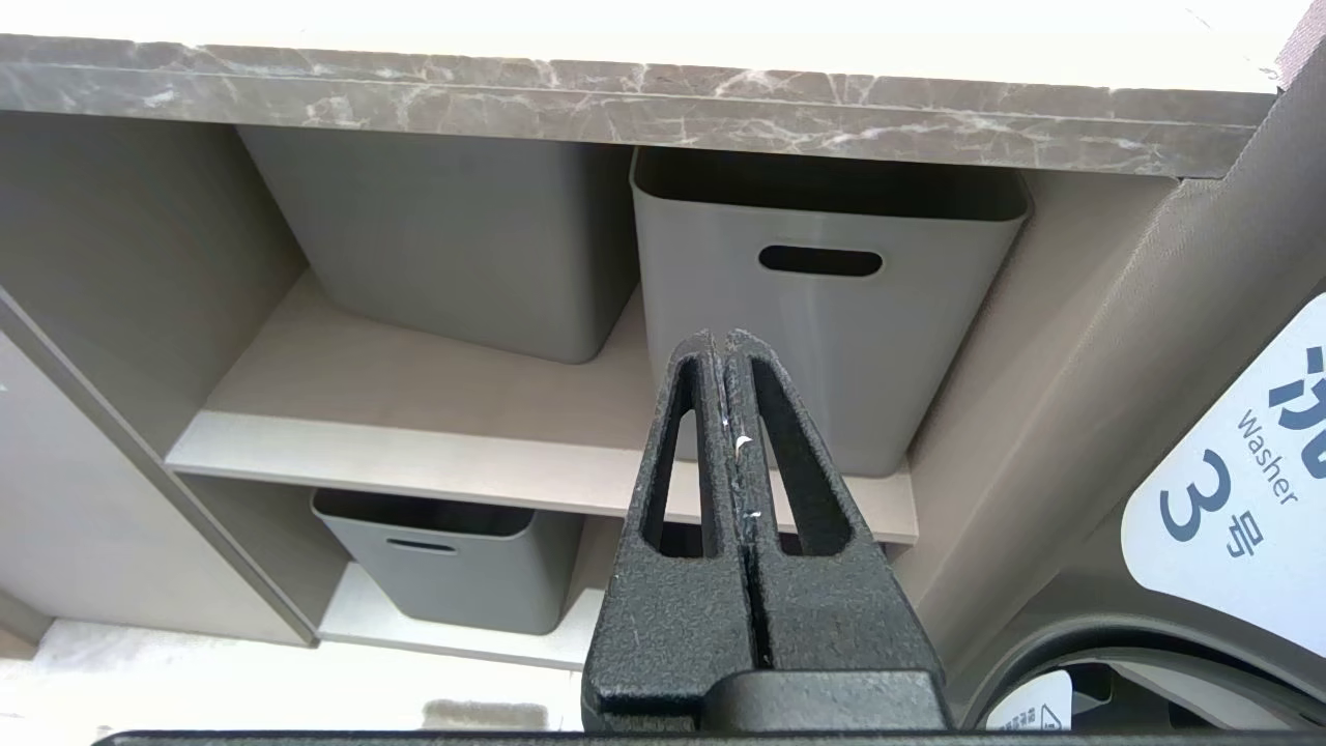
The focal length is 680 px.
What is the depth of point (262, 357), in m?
0.75
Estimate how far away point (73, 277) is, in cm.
54.8
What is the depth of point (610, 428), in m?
0.69
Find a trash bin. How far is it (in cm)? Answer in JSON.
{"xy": [831, 255], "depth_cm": 45.7}
